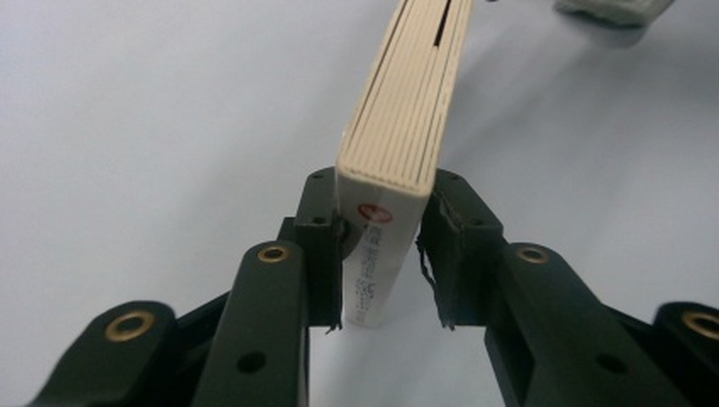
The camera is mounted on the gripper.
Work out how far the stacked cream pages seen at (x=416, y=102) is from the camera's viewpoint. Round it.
Around 9 centimetres
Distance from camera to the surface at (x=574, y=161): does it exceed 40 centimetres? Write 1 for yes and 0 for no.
0
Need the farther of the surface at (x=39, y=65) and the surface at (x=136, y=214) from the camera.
The surface at (x=39, y=65)
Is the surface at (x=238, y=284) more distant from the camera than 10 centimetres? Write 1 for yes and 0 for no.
0
